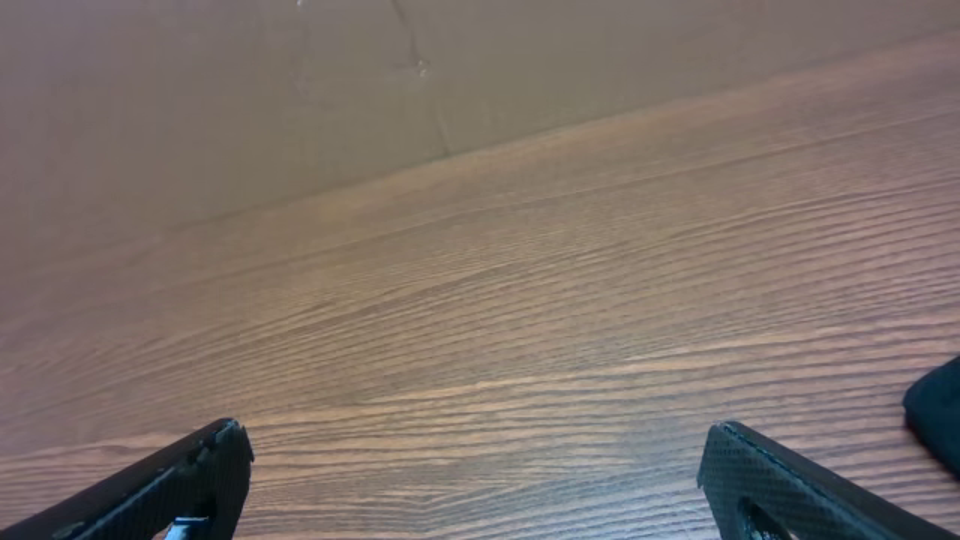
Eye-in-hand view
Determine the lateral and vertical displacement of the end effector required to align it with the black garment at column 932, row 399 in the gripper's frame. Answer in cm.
21.0 cm to the right, 7.7 cm down
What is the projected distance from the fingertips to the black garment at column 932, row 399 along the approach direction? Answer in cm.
roughly 10.7 cm
